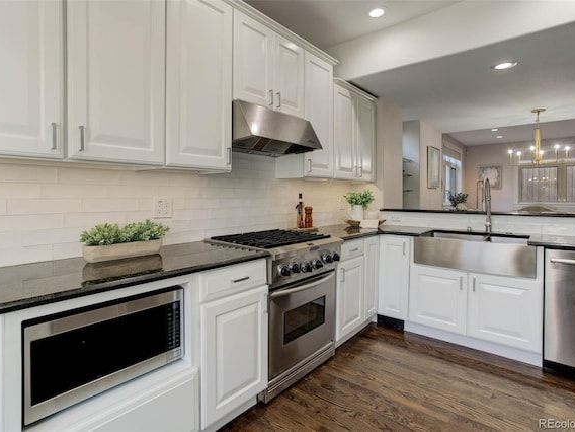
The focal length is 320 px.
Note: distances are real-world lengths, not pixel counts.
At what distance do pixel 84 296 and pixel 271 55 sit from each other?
194cm

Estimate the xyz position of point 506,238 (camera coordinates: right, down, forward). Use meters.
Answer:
(1.91, 0.20, 2.85)

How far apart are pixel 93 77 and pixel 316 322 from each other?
77.4 inches

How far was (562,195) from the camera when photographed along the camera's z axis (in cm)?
733

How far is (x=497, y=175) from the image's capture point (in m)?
8.13

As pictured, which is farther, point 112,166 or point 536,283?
point 536,283

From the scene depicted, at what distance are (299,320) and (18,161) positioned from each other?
1752 millimetres

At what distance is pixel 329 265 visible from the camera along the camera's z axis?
93.7 inches

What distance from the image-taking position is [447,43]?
2.59 m

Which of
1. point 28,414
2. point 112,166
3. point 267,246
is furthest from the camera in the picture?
point 267,246

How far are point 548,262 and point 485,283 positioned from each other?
1.44 feet

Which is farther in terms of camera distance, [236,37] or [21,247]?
[236,37]

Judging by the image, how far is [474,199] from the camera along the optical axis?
328 inches

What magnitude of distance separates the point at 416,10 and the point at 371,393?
9.60 ft

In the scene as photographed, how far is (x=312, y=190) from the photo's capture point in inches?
131

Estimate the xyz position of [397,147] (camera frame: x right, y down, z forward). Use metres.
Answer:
(1.36, -0.85, 4.04)

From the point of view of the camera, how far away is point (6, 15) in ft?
3.90

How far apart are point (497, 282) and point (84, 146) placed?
290 cm

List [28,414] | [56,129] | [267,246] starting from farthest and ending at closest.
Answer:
[267,246], [56,129], [28,414]

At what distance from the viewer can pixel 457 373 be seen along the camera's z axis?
2.33 m

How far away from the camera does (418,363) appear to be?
8.08 feet

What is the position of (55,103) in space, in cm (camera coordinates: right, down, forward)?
(-96, -46, 131)
